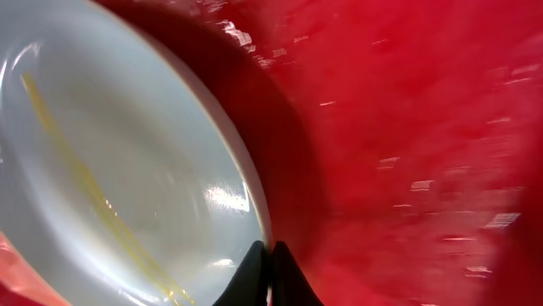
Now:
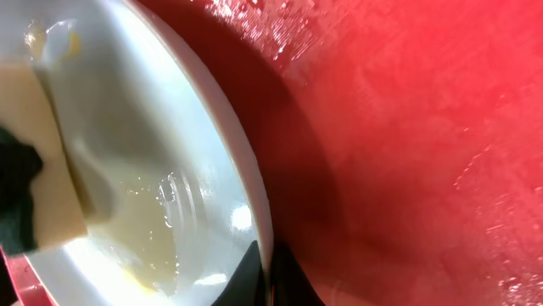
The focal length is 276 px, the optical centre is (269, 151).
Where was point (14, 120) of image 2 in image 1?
out of view
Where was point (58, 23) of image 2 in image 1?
out of view
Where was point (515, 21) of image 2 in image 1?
out of view
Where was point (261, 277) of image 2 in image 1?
on the gripper
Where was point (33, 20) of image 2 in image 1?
out of view
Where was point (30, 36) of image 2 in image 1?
out of view
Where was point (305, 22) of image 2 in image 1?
out of view
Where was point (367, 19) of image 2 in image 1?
out of view
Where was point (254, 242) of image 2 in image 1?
on the gripper
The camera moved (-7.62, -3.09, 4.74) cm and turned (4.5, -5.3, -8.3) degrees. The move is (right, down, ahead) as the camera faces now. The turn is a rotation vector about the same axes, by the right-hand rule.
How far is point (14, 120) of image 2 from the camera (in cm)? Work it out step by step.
In image 1: out of view, so can't triangulate
Estimated depth ≈ 12.4 cm
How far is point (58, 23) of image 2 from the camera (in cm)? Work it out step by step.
In image 1: out of view, so can't triangulate
Estimated depth ≈ 11.0 cm
